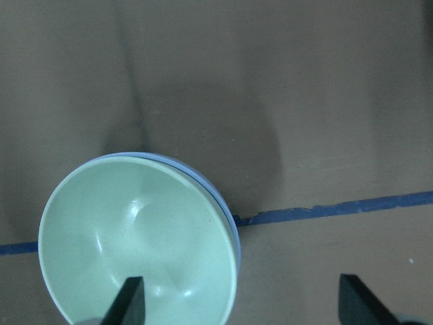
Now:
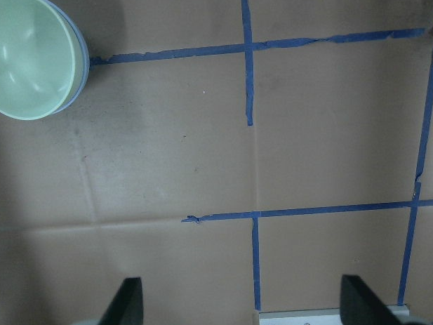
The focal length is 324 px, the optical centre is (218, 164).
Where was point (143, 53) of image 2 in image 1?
[309, 208]
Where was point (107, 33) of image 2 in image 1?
[250, 181]
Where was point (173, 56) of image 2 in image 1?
[361, 209]
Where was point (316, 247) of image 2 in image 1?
out of view
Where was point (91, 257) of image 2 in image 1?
out of view
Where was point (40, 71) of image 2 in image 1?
[146, 241]
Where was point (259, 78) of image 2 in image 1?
out of view
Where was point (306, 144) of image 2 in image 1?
out of view
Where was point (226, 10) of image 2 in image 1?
out of view
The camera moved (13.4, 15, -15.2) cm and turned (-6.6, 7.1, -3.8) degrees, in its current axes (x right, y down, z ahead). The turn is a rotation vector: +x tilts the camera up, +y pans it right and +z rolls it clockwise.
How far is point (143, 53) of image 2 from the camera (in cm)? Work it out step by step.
Match in image 1: (309, 208)
Lens distortion: small
With the camera's turn undone = (309, 208) rotated by (6.6, -7.1, 3.8) degrees = (265, 174)
Disparity in x = 265 - 143 = 122 px
Pixels from centre = 265 - 218 = 47 px
Depth = (focal length * move right - pixels from centre * move ahead) / disparity = (324 * 13.4 - 47 * (-15.2)) / 122 = (4341.6 - (-714.4)) / 122 = 5056 / 122 = 41.4 cm
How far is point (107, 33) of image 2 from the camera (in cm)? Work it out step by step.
Match in image 1: (250, 181)
Lens distortion: small
With the camera's turn undone = (250, 181) rotated by (6.6, -7.1, 3.8) degrees = (210, 144)
Disparity in y = 144 - 33 = 111 px
Pixels from centre = 144 - 164 = -20 px
Depth = (focal length * move down - pixels from centre * move ahead) / disparity = (324 * 15 - (-20) * (-15.2)) / 111 = (4860 - 304) / 111 = 4556 / 111 = 41.0 cm
